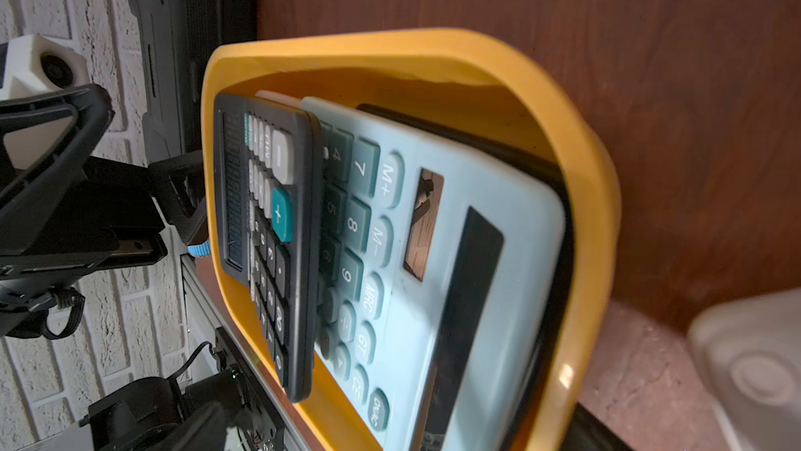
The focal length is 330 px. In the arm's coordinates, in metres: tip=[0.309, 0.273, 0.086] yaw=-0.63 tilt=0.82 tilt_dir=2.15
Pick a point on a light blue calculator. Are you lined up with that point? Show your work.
Light blue calculator: at (488, 332)
Going straight down, the gripper lands at: (407, 412)
Error right in the image ≈ 0.024 m
Error up in the image ≈ 0.033 m
Image right, in the arm's axes = (cos(yaw), sin(yaw)) = (cos(-0.63), sin(-0.63)) = (0.808, -0.589)
Image up, in the arm's axes = (-sin(yaw), cos(yaw)) = (0.589, 0.808)
Move = error right × image right + error up × image up = 0.024 × (0.808, -0.589) + 0.033 × (0.589, 0.808) = (0.039, 0.013) m
Target = tip + move = (0.309, 0.273) + (0.039, 0.013) = (0.348, 0.286) m
Length of the move = √(0.039² + 0.013²) = 0.041 m
Lined up (within 0.02 m)? 0.041 ≥ 0.02, so no
